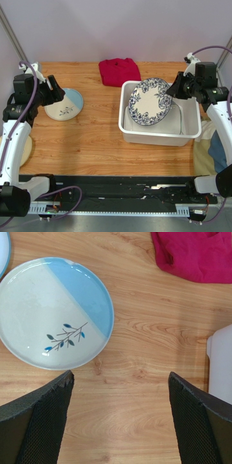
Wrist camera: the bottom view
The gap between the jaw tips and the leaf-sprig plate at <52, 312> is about 27.7 centimetres.
